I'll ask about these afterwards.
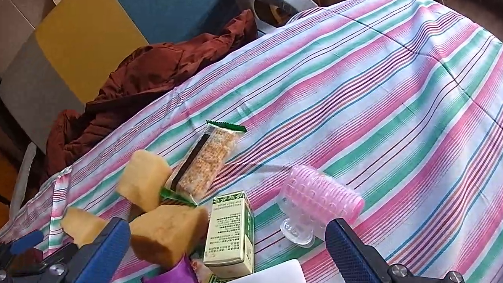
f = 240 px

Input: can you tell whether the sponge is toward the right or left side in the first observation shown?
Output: Left.
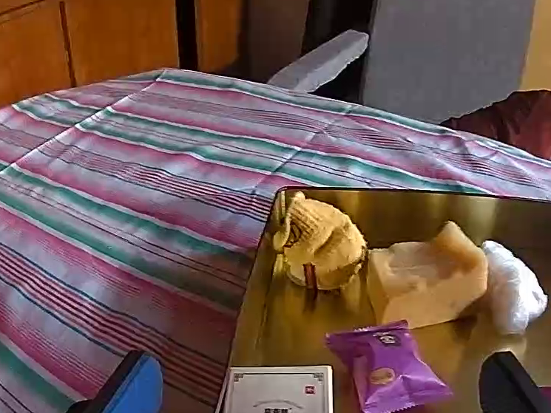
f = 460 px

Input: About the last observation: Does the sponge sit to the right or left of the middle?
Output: Right.
